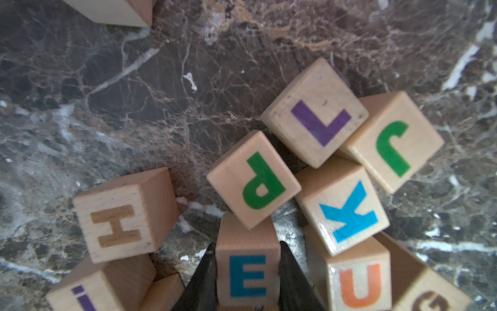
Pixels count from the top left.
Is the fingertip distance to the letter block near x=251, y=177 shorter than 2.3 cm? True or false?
false
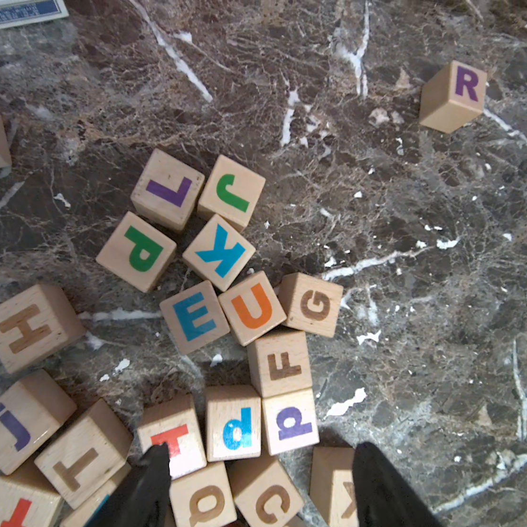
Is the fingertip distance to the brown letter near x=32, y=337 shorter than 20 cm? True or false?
true
